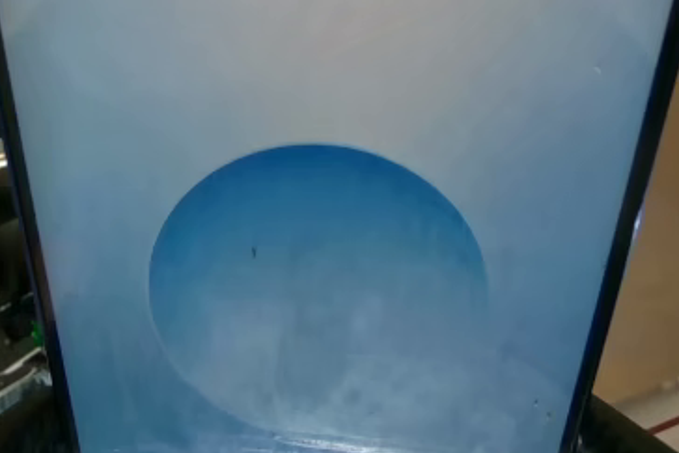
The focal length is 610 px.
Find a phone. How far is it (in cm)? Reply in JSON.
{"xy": [336, 69], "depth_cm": 6.6}
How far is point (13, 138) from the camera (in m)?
0.070
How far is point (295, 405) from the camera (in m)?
0.085
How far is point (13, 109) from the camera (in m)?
0.069
